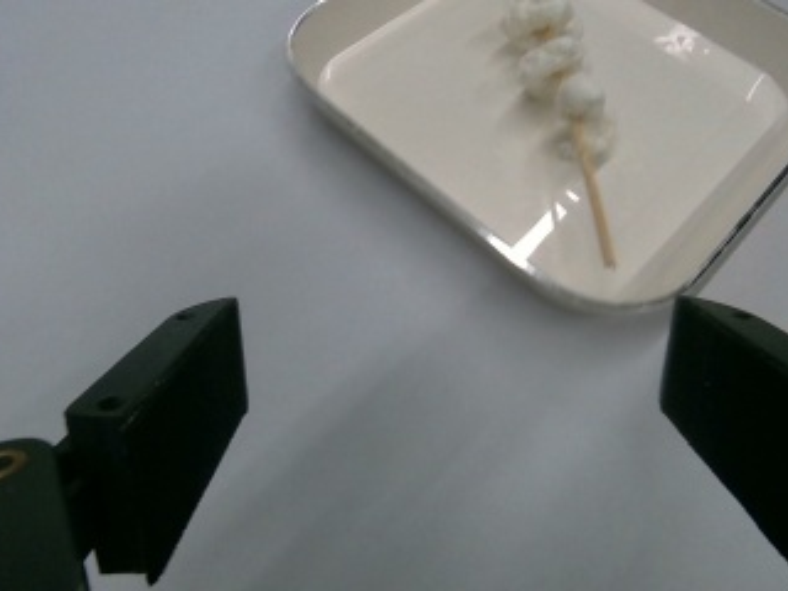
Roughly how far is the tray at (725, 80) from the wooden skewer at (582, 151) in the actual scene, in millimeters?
70 millimeters.
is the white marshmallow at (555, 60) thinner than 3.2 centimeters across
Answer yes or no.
Yes.
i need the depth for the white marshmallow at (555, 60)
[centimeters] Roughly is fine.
19 centimeters.
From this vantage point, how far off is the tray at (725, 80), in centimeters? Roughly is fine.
20 centimeters.
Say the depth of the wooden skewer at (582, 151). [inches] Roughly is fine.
7 inches.
